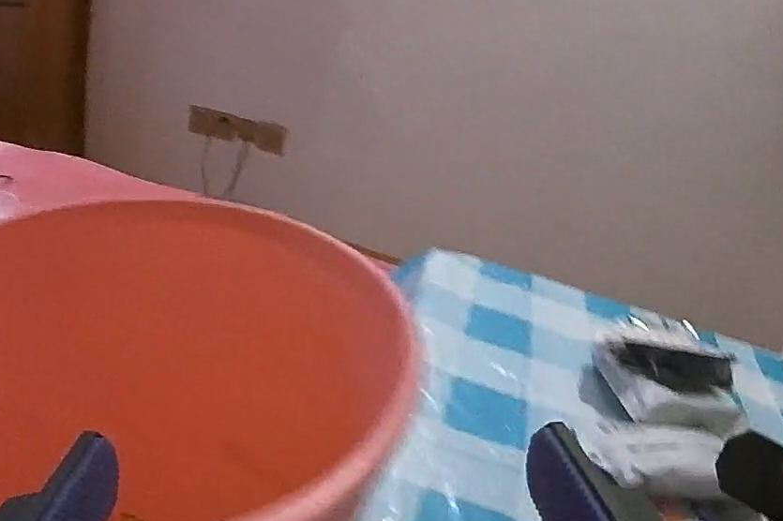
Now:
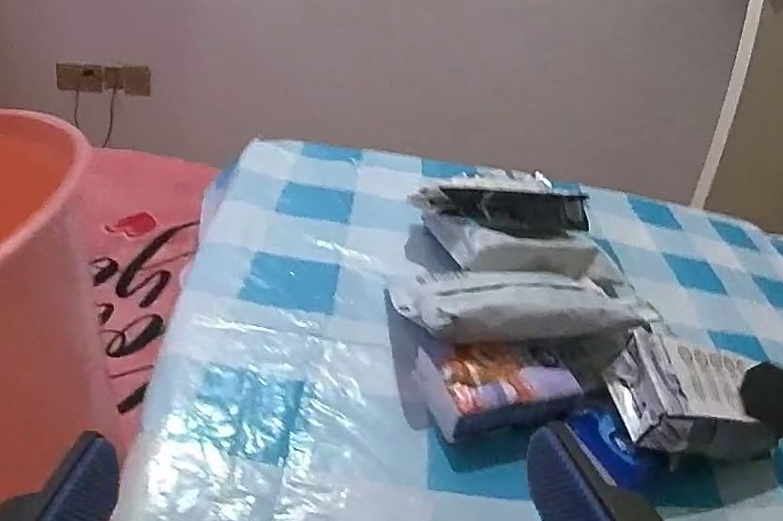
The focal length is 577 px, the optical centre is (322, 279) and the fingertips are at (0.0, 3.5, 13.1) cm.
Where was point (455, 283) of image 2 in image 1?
[635, 437]
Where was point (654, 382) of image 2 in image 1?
out of view
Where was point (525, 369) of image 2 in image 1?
out of view
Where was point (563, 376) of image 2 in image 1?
out of view
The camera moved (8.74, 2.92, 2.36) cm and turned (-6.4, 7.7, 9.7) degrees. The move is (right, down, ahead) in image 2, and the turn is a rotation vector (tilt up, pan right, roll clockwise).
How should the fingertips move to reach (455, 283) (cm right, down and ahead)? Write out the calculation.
Same point in image 1: (635, 437)
Lens distortion: too large to triangulate
Estimated depth ≈ 32.4 cm
Right of the camera = (x - centre x) · depth / focal length = (455 - 322) · 32.4 / 577 = 7.5 cm
Down from the camera = (y - centre y) · depth / focal length = (283 - 279) · 32.4 / 577 = 0.2 cm
From the fingertips = (right, down, depth) - fingertips = (7.5, 0.2, 32.4) - (0.0, 3.5, 13.1) = (7.5, -3.3, 19.3) cm
Would closing now pinch that exact spot? no
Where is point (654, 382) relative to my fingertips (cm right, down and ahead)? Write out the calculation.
Same point in image 1: out of view, so can't triangulate
Estimated depth ≈ 24.1 cm
Right of the camera ≈ 16.0 cm
Down from the camera ≈ 5.0 cm
From the fingertips = (right, down, depth) - fingertips = (16.0, 5.0, 24.1) - (0.0, 3.5, 13.1) = (16.0, 1.5, 11.0) cm
Would closing now pinch that exact spot? no
